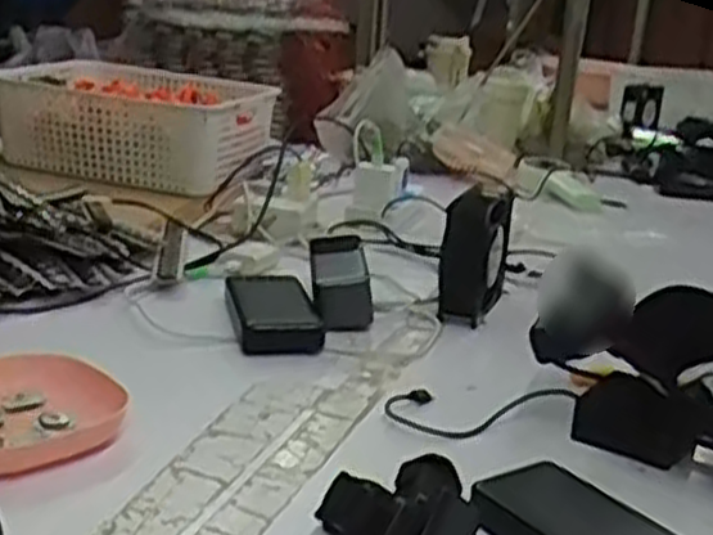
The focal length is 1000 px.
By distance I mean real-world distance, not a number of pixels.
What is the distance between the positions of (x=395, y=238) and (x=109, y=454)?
0.665m

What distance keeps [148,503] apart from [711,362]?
1.449ft

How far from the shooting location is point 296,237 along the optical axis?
124.5cm

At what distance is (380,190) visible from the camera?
1.356 m

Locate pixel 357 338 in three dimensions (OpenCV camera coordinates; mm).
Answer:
(1, 67, 937)

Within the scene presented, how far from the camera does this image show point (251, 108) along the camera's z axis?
152.5 centimetres

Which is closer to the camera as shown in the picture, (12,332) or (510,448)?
(510,448)

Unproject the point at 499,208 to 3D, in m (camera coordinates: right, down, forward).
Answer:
(0.146, -0.060, 1.018)

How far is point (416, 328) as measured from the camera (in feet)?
3.305

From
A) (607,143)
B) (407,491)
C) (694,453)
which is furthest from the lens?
(607,143)

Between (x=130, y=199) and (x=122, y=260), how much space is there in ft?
0.824

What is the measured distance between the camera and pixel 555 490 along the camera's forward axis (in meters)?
0.629

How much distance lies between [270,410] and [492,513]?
22.2 cm

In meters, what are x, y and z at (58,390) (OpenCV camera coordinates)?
(-0.222, 0.091, 0.745)

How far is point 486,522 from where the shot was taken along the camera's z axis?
24.22 inches

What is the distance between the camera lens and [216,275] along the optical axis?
3.554ft

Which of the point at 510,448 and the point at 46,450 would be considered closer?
the point at 46,450

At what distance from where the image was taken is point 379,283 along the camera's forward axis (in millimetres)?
1115

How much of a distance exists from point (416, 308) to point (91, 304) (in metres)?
0.323

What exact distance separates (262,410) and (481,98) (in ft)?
4.977

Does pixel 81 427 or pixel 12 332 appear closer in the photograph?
pixel 81 427

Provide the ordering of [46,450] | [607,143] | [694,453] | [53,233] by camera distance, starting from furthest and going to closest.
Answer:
[607,143]
[53,233]
[694,453]
[46,450]

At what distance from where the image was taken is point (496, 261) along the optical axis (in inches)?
41.70
